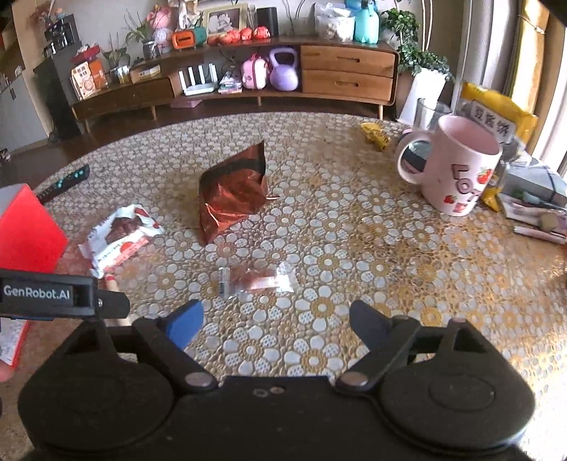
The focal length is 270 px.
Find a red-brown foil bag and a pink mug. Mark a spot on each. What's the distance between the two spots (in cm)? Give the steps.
Red-brown foil bag: at (233, 189), depth ≈ 23.5 cm
Pink mug: at (465, 154), depth ≈ 19.9 cm
Difference across the image ≈ 22.5 cm
Depth difference = 23.5 - 19.9 = 3.6 cm
Straight-line distance = √(difference across the image² + depth difference²) = √(22.5² + 3.6²) = 22.8 cm
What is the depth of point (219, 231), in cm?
26.1
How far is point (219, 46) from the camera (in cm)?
120.5
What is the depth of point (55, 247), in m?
0.26
